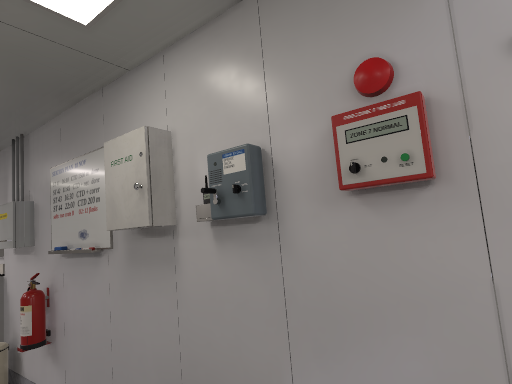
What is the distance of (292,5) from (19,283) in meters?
3.00

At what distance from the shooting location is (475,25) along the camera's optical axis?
83.1cm

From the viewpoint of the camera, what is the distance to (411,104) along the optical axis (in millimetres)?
861

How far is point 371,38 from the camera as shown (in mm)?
991

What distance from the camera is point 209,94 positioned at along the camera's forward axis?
1407 mm

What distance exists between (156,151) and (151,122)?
0.27 m

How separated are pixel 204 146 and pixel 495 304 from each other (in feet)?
3.77

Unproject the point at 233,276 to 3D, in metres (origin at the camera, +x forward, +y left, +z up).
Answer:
(1.289, 0.092, -0.346)

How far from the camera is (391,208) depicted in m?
0.94

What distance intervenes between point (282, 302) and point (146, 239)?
84.7 centimetres

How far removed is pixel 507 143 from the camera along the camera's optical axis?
2.571 ft

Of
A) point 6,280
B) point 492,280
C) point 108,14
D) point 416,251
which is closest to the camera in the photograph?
point 492,280

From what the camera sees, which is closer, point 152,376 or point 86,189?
point 152,376

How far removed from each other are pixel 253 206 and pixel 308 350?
1.740 feet

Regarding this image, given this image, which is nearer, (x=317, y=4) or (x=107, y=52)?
(x=317, y=4)

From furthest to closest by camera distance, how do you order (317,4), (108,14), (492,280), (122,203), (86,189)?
1. (86,189)
2. (122,203)
3. (108,14)
4. (317,4)
5. (492,280)

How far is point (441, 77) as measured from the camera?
0.87 meters

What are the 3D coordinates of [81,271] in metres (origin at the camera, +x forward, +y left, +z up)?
(2.044, 1.133, -0.516)

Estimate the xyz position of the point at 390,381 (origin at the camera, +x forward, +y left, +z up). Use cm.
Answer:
(92.4, -39.5, -55.6)

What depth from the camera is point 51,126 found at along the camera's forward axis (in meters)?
2.40

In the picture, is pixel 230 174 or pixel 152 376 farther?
pixel 152 376

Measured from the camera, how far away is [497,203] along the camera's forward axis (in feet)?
2.60

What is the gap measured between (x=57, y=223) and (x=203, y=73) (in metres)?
1.62
